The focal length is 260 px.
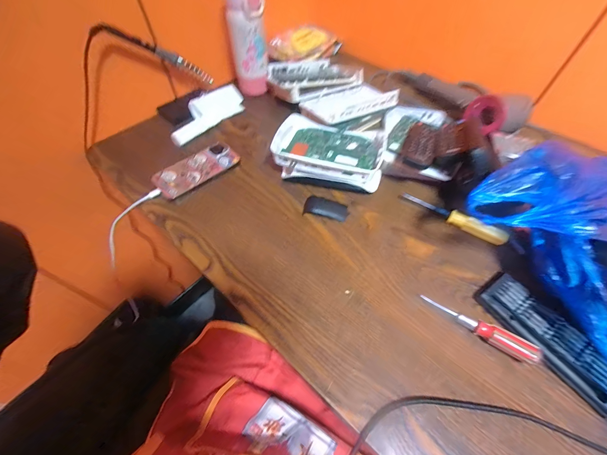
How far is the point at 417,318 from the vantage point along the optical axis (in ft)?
1.10

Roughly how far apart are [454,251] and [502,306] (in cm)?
9.2

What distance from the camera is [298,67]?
598 mm

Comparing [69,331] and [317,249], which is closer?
[317,249]

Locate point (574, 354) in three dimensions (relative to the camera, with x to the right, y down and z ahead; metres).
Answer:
(0.306, 0.143, 0.299)

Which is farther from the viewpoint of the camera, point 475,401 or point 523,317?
point 523,317

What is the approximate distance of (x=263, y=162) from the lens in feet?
1.63

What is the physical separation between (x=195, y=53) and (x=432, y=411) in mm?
769

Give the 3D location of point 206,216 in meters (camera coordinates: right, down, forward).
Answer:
(-0.163, -0.019, 0.445)

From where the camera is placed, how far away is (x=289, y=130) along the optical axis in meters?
0.48

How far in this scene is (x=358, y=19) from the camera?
774 mm

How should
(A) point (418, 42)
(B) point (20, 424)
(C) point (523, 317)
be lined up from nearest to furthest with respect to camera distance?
(C) point (523, 317) → (B) point (20, 424) → (A) point (418, 42)

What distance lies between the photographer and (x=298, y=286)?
36.2 centimetres

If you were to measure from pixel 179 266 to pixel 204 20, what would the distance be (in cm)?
70.7

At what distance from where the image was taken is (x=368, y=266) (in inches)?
14.82

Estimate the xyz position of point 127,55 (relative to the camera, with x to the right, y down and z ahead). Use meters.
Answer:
(-0.321, -0.314, 0.483)

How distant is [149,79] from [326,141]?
430 millimetres

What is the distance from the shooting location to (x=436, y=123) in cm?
54.5

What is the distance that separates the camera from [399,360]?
1.011ft

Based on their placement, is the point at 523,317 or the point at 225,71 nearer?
the point at 523,317

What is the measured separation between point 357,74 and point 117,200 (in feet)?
1.87

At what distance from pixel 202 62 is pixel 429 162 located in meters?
0.57

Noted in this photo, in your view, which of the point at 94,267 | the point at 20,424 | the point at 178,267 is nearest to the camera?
the point at 20,424
